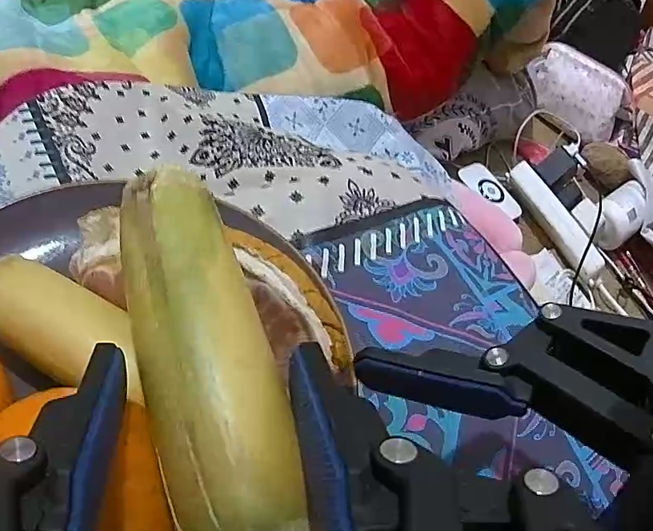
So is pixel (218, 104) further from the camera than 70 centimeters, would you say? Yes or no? No
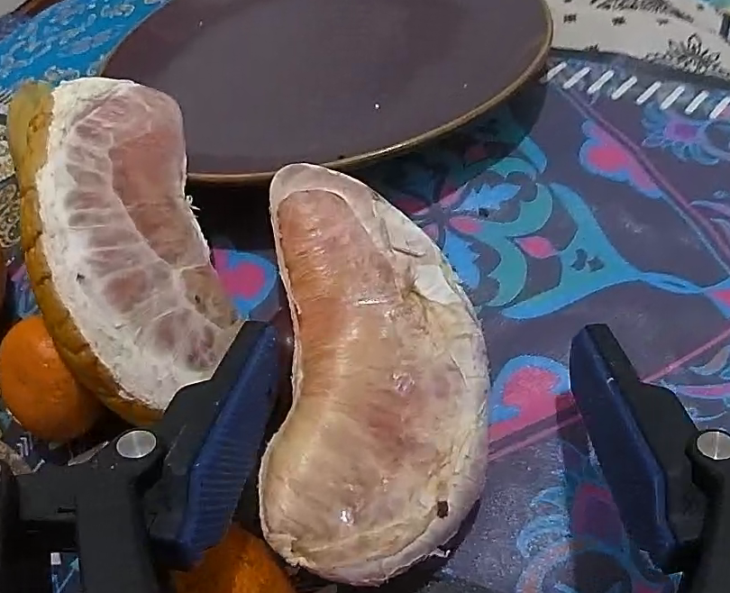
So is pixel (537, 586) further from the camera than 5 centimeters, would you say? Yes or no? Yes
